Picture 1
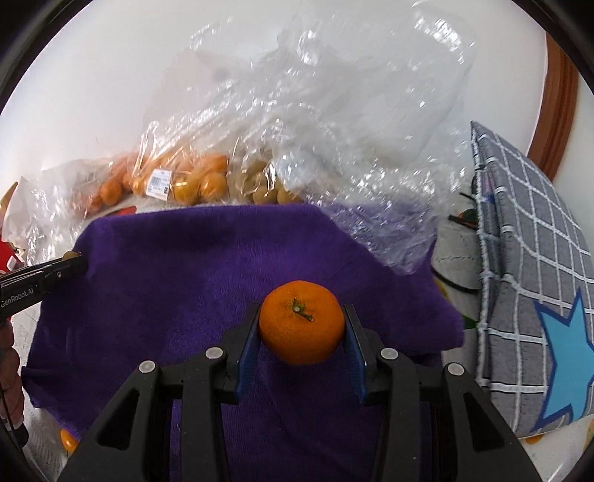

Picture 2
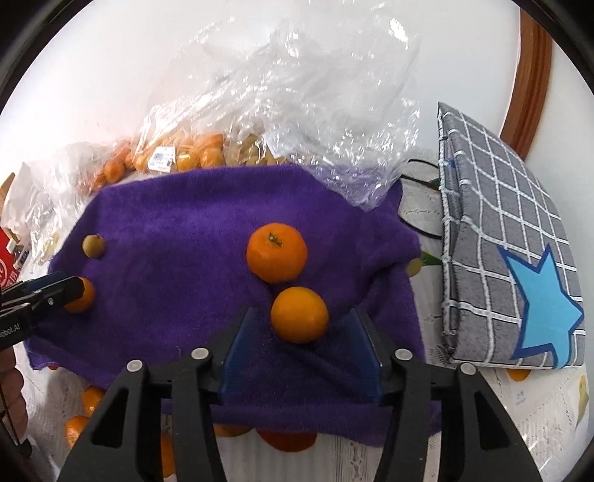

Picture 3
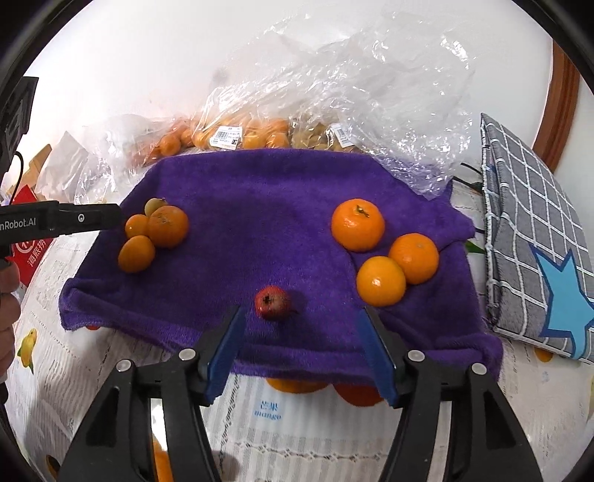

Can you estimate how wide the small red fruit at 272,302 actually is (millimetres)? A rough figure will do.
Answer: 22 mm
